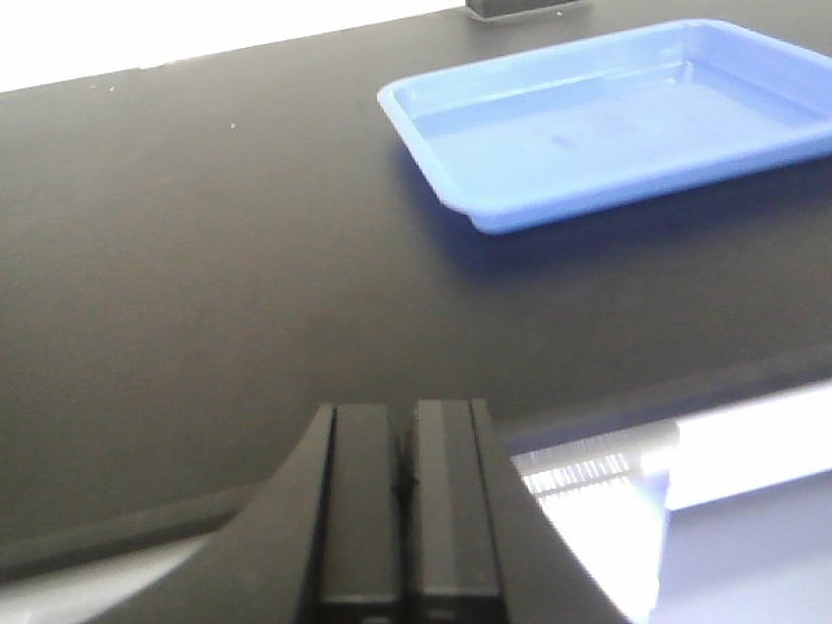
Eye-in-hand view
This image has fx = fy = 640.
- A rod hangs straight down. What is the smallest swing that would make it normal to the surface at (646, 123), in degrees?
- 1 degree
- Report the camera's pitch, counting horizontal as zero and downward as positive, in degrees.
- 39 degrees
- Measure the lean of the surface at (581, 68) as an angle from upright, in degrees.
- 19 degrees
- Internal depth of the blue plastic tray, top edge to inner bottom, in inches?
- 1.3 inches
